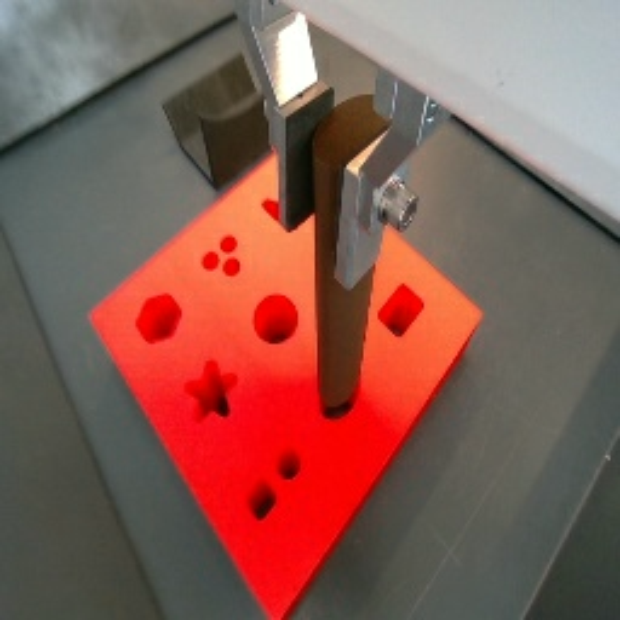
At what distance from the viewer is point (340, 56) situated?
0.547 meters

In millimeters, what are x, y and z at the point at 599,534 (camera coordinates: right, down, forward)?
(205, 115, 261)

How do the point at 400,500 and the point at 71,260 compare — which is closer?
the point at 400,500

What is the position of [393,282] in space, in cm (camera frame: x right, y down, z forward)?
(7.6, -1.9, 31.8)

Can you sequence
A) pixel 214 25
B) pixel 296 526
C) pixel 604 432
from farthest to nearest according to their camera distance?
pixel 214 25 → pixel 604 432 → pixel 296 526

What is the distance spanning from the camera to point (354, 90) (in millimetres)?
511

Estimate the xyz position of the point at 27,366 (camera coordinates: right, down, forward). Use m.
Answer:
(-0.235, 0.035, 0.321)

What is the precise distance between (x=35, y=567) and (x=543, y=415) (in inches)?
15.09

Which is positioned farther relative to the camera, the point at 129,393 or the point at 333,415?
the point at 129,393

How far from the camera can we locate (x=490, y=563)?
274 millimetres

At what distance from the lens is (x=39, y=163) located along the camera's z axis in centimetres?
46.7

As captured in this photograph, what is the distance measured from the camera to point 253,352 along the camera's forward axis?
293mm

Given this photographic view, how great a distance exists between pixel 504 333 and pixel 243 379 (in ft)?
0.802

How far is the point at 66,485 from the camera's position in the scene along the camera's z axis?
10.92 inches

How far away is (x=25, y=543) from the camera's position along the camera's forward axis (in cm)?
23.7

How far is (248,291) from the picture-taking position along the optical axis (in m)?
0.316

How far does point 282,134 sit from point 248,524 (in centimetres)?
19.1

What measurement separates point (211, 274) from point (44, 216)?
247mm

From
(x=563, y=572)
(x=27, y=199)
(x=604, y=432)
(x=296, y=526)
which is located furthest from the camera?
(x=27, y=199)

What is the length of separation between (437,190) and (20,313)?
44.0 cm

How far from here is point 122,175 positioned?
45.4 cm

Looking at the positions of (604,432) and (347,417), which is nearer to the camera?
(347,417)

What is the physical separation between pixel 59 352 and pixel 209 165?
206 mm
